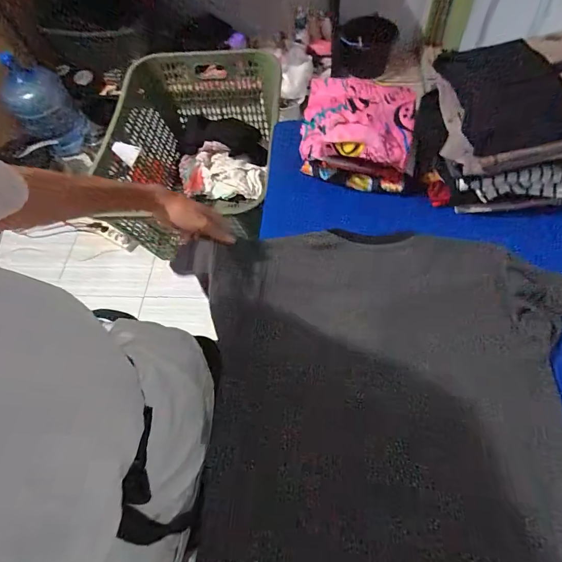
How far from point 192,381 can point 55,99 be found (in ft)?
6.05

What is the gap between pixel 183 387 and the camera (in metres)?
0.48

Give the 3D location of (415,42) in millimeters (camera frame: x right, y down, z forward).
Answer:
(782, -1381, 1890)

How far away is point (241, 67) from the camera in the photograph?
983 millimetres

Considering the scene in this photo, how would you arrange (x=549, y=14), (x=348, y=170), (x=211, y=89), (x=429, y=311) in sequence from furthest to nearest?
1. (x=211, y=89)
2. (x=549, y=14)
3. (x=348, y=170)
4. (x=429, y=311)

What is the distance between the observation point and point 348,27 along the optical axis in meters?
1.96

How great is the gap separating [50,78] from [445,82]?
73.11 inches

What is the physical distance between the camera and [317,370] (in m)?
0.58

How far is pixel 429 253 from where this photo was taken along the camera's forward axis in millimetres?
587

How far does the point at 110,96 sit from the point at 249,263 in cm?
190.8

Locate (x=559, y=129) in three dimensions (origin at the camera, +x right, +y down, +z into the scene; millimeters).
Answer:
(424, -231, 495)

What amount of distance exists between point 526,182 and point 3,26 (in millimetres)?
2174

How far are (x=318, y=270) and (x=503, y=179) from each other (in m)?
0.34

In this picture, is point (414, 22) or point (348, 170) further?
point (414, 22)

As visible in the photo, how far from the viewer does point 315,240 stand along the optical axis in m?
0.63

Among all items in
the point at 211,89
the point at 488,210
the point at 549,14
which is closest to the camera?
the point at 488,210

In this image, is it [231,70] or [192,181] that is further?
[192,181]

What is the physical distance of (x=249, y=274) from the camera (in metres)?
0.61

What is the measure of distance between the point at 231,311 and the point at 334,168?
34.8 centimetres

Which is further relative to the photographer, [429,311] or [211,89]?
[211,89]

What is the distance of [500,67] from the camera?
0.54 meters

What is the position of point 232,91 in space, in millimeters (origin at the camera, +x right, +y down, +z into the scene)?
(-145, -585, 1052)

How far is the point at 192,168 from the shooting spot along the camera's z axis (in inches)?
43.97
